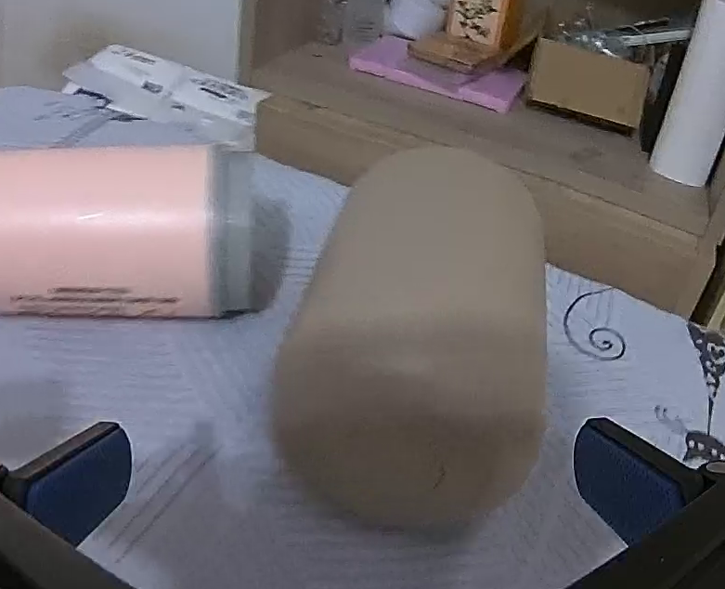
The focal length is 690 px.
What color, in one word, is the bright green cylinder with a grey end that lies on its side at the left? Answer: Pink
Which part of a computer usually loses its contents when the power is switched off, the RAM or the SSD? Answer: The RAM
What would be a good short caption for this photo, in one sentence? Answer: A gripper reaches toward a smooth taupe object on a patterned cloth in front of a cluttered shelf.
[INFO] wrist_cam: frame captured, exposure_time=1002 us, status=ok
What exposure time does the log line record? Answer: The log line records an exposure time of 1002 us.
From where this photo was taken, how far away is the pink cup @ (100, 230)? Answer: About 0.210 m.
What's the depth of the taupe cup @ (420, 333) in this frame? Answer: Roughly 0.159 m.
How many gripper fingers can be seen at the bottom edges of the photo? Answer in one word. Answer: Two
